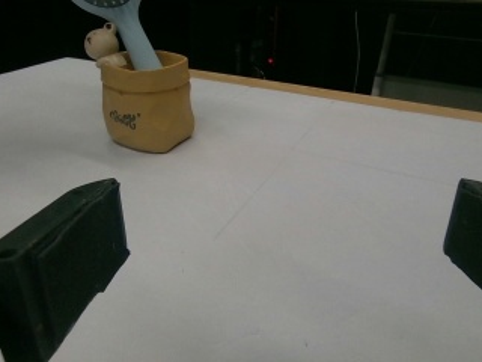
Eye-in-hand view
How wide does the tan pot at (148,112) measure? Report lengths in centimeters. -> 7.9 centimeters
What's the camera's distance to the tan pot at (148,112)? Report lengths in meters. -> 0.279 meters
